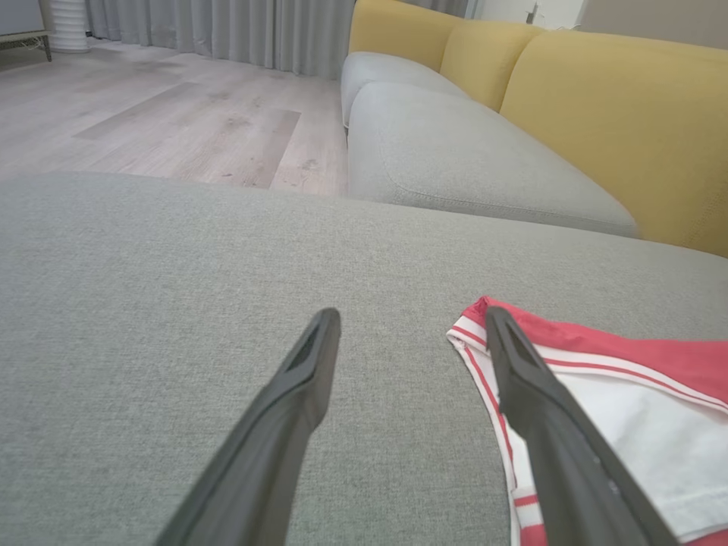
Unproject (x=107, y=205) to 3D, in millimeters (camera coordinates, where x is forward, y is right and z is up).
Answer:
(363, -232, 61)

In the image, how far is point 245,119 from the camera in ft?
6.474

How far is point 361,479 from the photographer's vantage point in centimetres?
17.8

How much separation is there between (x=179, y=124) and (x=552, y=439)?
1.997 meters

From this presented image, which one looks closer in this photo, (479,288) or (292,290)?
(292,290)

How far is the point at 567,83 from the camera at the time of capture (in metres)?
1.076

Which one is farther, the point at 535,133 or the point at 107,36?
the point at 107,36

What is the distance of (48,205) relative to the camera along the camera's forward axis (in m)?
0.355

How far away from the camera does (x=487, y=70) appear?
66.04 inches

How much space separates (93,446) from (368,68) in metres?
1.973

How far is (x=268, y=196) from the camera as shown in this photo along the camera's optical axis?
1.410 ft

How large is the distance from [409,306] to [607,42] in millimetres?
1168

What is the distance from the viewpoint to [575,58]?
3.456 ft

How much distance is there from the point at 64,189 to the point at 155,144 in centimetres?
130.6

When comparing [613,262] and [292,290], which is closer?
[292,290]

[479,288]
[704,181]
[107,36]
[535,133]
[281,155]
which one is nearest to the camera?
[479,288]

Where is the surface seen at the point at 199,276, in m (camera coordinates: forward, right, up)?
(0.284, -0.119, -0.003)

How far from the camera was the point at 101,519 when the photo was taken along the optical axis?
0.157 meters

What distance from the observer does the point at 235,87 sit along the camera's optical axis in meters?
2.525

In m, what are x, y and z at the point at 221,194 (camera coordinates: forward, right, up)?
(0.417, -0.150, 0.083)

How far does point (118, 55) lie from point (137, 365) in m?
3.406

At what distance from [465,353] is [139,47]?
3.930m

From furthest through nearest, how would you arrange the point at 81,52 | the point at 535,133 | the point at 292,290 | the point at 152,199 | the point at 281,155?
the point at 81,52 → the point at 281,155 → the point at 535,133 → the point at 152,199 → the point at 292,290
